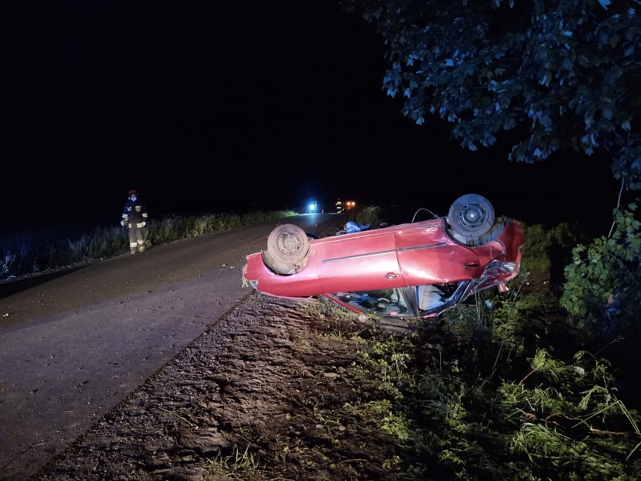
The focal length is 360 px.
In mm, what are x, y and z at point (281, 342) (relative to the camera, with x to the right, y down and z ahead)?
(-467, 1234, 4371)

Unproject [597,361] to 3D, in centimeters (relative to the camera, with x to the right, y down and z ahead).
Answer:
(284, 124, 371)

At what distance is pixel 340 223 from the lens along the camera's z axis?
1883 cm

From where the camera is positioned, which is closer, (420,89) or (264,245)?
(420,89)

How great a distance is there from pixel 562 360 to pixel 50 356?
226 inches

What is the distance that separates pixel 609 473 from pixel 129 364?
169 inches

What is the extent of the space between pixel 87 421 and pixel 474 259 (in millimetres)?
4064

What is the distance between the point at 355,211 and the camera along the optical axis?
24.2m

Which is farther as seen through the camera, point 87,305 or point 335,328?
point 87,305

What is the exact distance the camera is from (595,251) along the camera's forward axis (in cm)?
453

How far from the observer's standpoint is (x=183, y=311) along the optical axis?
222 inches

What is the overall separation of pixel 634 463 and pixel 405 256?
2463mm

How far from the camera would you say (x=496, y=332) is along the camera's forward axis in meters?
4.34

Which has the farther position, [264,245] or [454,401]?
[264,245]

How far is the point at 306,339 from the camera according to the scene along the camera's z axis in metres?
4.45

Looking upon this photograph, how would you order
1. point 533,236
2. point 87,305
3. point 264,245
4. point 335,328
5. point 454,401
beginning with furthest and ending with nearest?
point 264,245
point 533,236
point 87,305
point 335,328
point 454,401

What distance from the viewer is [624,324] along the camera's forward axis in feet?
13.2

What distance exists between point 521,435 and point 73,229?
21.7m

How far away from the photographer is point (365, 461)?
2523 mm

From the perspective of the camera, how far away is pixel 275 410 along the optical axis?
10.1 ft

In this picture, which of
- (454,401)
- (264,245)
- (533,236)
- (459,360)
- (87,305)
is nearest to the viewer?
(454,401)

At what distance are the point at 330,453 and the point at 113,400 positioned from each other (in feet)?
6.85

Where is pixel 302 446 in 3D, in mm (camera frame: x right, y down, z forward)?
(-130, 1518, 2668)
